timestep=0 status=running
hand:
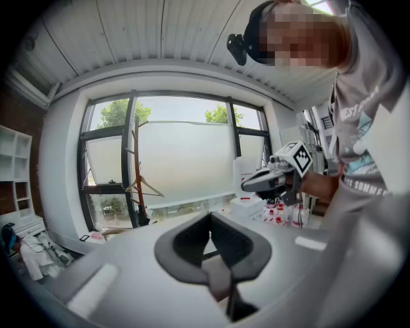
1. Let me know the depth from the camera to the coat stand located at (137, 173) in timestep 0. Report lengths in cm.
68
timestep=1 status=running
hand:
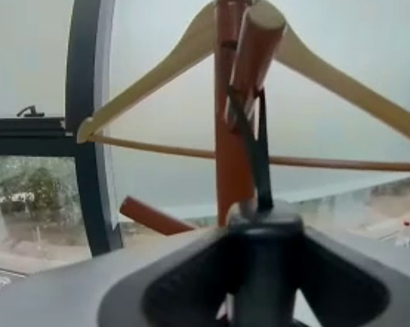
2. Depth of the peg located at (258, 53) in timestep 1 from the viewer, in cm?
10
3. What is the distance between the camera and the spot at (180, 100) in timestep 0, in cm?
149
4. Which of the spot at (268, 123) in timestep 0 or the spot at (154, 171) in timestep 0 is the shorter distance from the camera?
spot at (154, 171) in timestep 0
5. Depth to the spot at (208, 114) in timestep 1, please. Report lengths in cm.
83
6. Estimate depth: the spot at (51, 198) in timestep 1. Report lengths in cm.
97
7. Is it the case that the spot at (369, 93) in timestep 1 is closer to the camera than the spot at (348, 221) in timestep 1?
yes
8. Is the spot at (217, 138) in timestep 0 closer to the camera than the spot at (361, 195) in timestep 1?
no
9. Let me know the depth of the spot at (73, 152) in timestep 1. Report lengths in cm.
74
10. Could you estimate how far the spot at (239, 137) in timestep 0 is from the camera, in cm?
171
